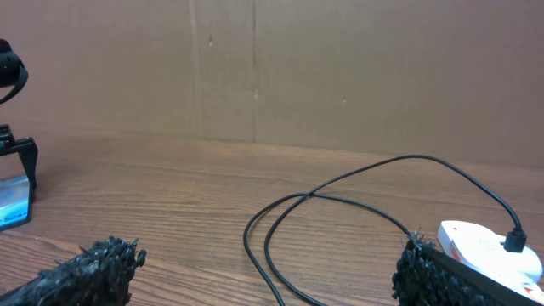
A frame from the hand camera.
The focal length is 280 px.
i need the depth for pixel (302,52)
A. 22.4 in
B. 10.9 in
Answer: A
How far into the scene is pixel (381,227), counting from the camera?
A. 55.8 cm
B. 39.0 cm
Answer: B
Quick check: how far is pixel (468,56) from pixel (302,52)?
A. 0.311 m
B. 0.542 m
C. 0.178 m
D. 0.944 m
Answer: A
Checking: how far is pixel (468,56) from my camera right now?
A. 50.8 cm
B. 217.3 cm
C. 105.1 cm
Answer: A
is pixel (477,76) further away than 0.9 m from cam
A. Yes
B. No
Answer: B
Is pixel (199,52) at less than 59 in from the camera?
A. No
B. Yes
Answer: B
